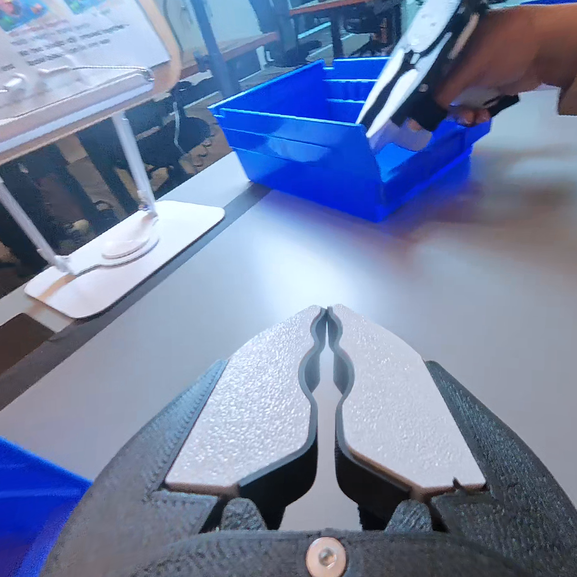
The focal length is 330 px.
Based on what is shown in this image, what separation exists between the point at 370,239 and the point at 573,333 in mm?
199

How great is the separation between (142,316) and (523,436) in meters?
0.339

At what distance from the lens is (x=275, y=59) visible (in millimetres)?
3821

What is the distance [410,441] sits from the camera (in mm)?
66

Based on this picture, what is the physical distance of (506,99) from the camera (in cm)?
33.0

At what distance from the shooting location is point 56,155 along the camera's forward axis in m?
1.484

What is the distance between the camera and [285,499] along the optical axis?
0.069 metres

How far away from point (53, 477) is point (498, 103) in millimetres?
452

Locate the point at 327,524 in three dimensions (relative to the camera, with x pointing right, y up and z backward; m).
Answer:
(0.022, -0.127, -0.161)

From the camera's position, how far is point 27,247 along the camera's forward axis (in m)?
2.120

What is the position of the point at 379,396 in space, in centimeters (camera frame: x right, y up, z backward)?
(2.4, -2.8, -7.9)

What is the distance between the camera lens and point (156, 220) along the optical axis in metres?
0.513

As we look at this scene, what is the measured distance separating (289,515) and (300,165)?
36.1cm

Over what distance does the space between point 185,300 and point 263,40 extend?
213.0cm

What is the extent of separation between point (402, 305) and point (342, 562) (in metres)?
0.242

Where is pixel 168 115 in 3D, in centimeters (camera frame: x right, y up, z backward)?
(-67.8, 99.1, -224.1)

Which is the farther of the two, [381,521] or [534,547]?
[381,521]

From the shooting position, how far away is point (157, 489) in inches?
2.44

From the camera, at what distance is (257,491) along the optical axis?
2.43 inches
